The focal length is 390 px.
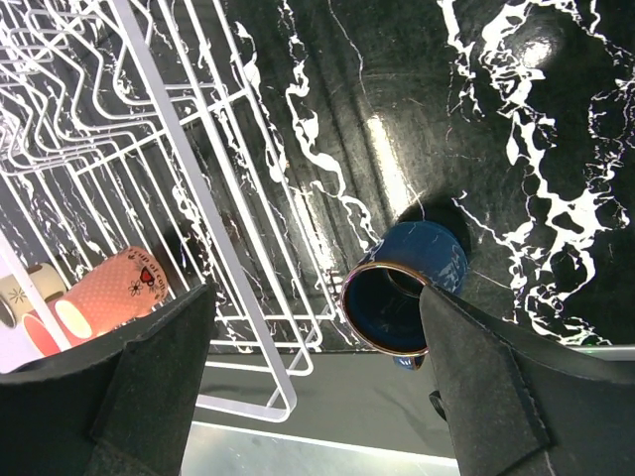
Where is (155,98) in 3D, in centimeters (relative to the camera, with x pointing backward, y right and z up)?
(-19.1, -8.2, 7.1)

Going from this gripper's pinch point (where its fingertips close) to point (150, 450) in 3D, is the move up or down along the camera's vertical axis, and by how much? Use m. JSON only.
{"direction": "down", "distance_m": 0.031}

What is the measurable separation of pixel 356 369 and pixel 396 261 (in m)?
0.194

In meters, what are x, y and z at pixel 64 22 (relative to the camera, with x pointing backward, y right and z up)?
(-0.361, -0.241, 0.207)

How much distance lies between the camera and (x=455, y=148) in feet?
0.802

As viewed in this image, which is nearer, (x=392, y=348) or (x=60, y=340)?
(x=392, y=348)

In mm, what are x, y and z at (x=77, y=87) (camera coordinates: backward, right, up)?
(-387, -245, 156)

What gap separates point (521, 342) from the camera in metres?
0.087

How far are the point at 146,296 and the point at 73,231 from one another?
0.221m

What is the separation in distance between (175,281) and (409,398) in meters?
0.291

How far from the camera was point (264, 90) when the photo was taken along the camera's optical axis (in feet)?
0.964

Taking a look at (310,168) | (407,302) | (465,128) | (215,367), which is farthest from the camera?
(215,367)

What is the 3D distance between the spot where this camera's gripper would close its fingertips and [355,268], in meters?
0.077

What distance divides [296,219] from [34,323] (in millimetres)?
377

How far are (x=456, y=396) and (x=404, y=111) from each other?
0.191 metres

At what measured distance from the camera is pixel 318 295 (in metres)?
0.356

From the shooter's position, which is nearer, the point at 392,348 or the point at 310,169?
the point at 392,348

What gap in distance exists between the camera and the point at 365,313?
0.818 feet

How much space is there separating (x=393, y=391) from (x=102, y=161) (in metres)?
0.392

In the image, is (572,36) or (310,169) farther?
(310,169)

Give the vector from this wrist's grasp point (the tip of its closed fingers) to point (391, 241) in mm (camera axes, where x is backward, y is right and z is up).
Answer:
(-89, 45, 20)

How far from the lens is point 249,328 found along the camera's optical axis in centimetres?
42.7

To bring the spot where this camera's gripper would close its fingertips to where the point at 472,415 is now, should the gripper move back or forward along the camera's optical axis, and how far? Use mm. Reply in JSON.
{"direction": "back", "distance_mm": 51}

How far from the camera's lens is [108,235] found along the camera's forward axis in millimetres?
490

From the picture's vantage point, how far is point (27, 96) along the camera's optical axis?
0.450m

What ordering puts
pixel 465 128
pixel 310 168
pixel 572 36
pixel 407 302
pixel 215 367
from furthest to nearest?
1. pixel 215 367
2. pixel 310 168
3. pixel 407 302
4. pixel 465 128
5. pixel 572 36

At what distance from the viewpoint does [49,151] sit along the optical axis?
1.499ft
